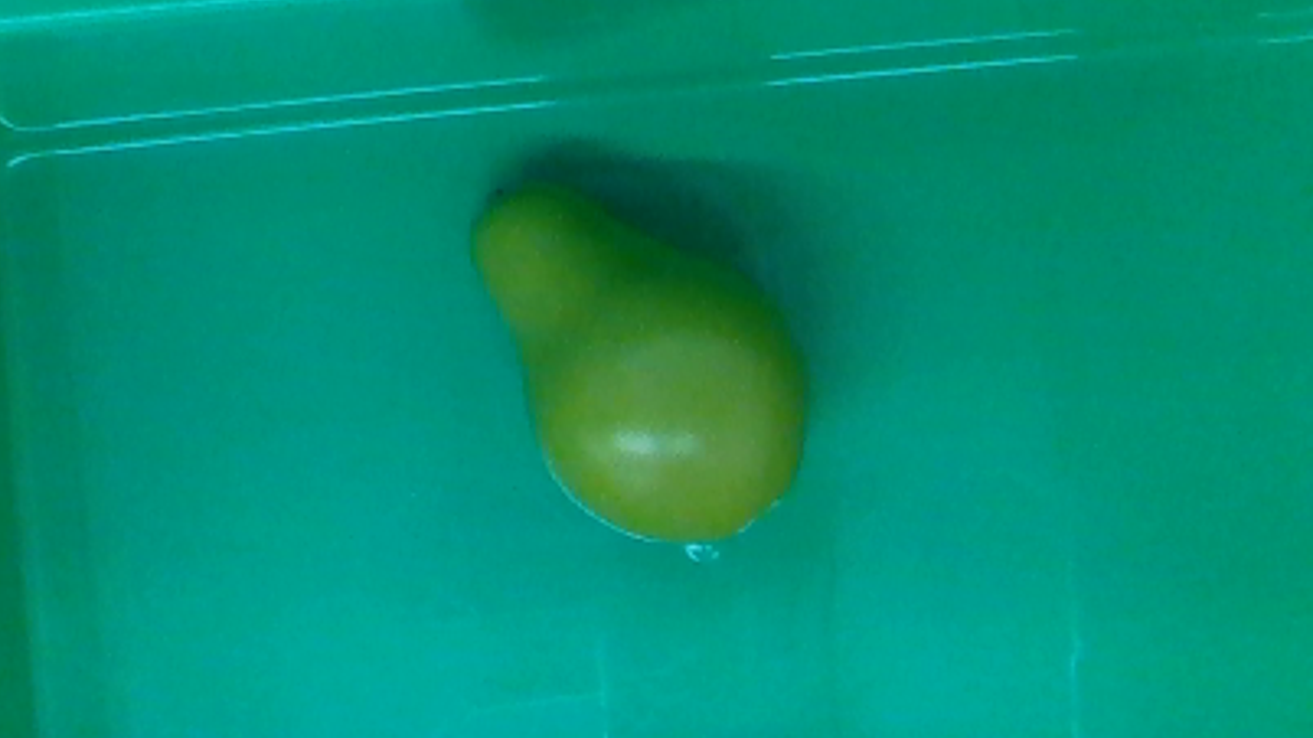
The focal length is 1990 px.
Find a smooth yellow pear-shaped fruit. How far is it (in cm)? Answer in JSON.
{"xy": [664, 367], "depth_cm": 45.0}
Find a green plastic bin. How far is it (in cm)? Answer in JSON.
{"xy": [125, 553], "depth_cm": 51.3}
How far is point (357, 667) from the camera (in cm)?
51.1
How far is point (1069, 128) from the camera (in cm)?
50.3
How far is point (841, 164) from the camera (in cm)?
50.6
